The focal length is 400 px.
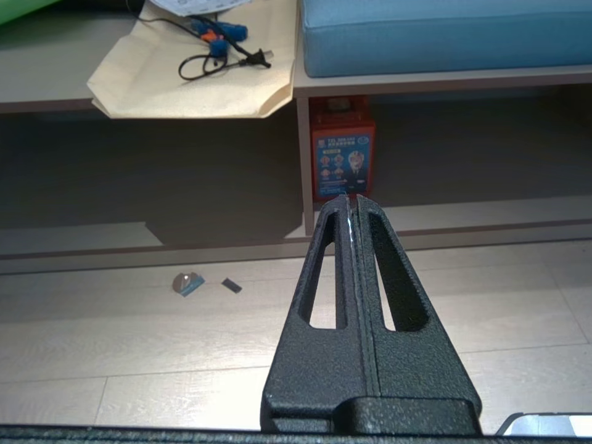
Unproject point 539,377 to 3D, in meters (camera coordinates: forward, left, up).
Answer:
(0.714, -0.453, -0.289)

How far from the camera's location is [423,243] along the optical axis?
0.905m

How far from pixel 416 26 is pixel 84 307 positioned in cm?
84.0

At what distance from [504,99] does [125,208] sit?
1.092m

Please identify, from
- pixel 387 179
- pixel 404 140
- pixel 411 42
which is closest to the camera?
pixel 411 42

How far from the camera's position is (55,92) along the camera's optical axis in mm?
647

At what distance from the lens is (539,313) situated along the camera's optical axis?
796 millimetres

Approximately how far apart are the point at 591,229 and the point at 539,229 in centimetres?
12.5

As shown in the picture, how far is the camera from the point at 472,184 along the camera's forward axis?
947 mm

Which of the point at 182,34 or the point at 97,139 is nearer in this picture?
the point at 182,34

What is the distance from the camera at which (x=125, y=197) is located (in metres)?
0.986

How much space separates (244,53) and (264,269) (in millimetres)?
458

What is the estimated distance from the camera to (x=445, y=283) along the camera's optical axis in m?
0.859

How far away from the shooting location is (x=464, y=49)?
60.7 centimetres

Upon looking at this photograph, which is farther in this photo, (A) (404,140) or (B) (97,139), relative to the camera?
(B) (97,139)

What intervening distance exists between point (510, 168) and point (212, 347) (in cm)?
81.7

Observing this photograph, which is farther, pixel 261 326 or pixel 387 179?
pixel 387 179

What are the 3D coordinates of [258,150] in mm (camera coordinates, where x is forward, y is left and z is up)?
(1065, 96, 189)

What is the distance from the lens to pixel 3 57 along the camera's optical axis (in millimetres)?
738

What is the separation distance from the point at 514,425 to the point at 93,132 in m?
1.194

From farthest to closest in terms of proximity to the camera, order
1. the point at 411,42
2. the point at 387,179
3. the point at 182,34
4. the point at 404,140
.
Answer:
the point at 404,140
the point at 387,179
the point at 182,34
the point at 411,42

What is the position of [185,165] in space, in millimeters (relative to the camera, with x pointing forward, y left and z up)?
(1044, 282, 145)

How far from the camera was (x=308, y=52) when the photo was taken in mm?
613
